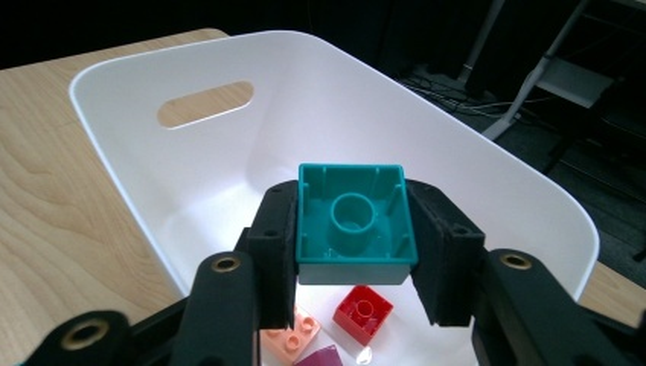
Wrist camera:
So how far away from us is the red block located at (364, 308) in this picture?
[A] 0.141 m
[B] 0.247 m
Answer:
[B]
In the real world, how wide is the red block located at (364, 308)?
[A] 0.007 m
[B] 0.015 m
[C] 0.032 m
Answer:
[C]
